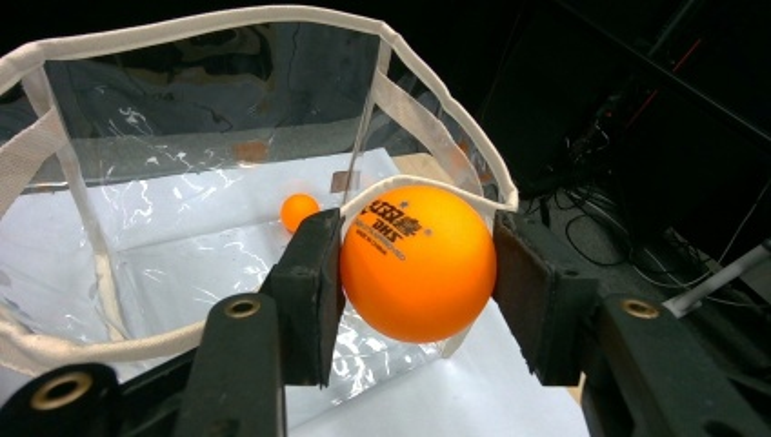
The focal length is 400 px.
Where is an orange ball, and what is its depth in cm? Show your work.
Location: (300, 204)
Endpoints: (282, 221), (312, 196)
Apparent size = sqrt((312 - 282)**2 + (221 - 196)**2) = 39 px
Physical size ~ 3.8 cm
Depth = focal length * physical size / apparent size = 400 * 3.8 / 39 = 39.0 cm
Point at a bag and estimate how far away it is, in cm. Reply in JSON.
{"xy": [182, 119], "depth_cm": 30.3}
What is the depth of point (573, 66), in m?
1.27
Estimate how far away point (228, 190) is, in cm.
41.0
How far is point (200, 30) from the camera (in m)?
0.24
